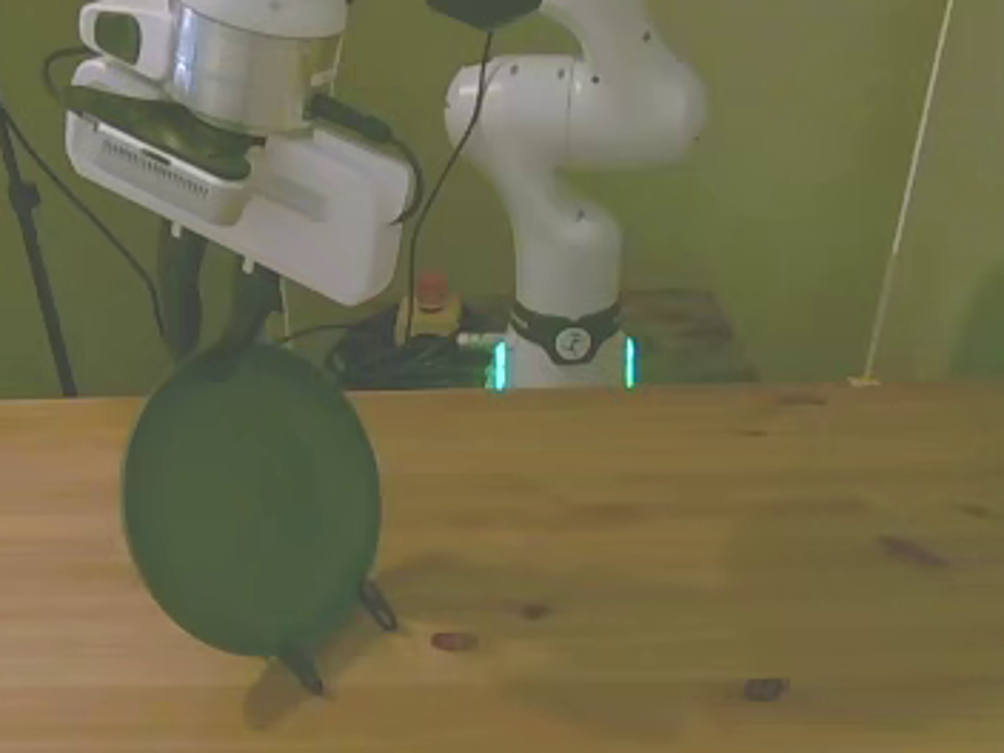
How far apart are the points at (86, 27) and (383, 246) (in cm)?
18.6
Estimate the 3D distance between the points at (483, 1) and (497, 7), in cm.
1.0
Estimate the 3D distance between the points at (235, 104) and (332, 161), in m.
0.053
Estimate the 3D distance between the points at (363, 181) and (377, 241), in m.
0.033
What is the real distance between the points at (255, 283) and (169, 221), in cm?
6.2
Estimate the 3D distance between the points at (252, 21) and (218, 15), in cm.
1.6
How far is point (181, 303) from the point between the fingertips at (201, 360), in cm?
4.0
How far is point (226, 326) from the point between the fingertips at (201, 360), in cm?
4.6
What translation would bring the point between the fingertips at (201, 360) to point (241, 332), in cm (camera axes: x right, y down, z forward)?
3.0, -1.2, -4.1
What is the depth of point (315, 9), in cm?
51.6
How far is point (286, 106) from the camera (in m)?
0.539
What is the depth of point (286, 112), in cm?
54.1
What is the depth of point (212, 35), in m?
0.513
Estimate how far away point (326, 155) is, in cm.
54.6
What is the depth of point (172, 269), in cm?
63.7
